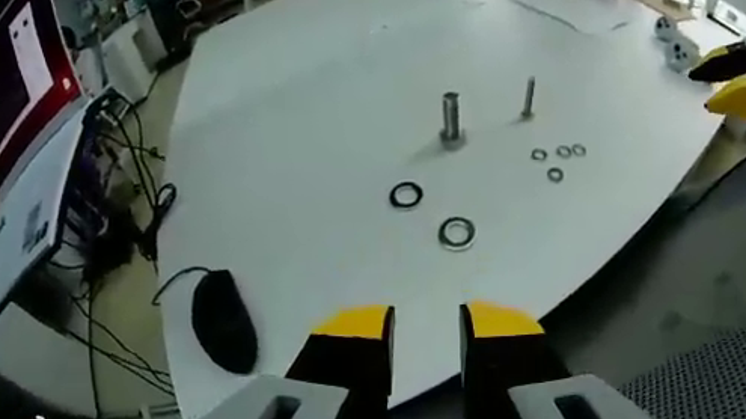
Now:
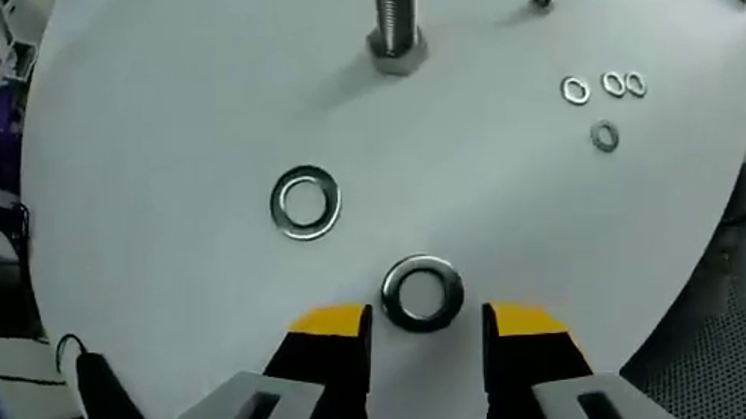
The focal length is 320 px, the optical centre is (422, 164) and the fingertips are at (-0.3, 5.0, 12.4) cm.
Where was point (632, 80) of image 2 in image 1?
[577, 147]
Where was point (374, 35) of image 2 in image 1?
[442, 131]
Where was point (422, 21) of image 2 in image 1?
[464, 126]
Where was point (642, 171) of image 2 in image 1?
[578, 191]
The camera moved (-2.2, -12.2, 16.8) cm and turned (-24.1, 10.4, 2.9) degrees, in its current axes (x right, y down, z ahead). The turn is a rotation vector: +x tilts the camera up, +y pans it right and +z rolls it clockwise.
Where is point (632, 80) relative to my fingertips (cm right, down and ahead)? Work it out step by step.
In image 1: (577, 147)
Lens distortion: too large to triangulate
Estimated depth ≈ 17.8 cm
Right of the camera ≈ 14.3 cm
Down from the camera ≈ -5.7 cm
Offset = (right, down, depth) − fingertips = (14.3, -5.7, 17.8) − (-0.3, 5.0, 12.4) = (14.6, -10.7, 5.4) cm
If I closed now, would that point be between the fingertips? no
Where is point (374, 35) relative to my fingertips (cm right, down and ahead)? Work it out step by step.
In image 1: (442, 131)
Lens distortion: too large to triangulate
Estimated depth ≈ 15.8 cm
Right of the camera ≈ -2.5 cm
Down from the camera ≈ -6.8 cm
Offset = (right, down, depth) − fingertips = (-2.5, -6.8, 15.8) − (-0.3, 5.0, 12.4) = (-2.2, -11.8, 3.4) cm
If I closed now, would that point be between the fingertips? no
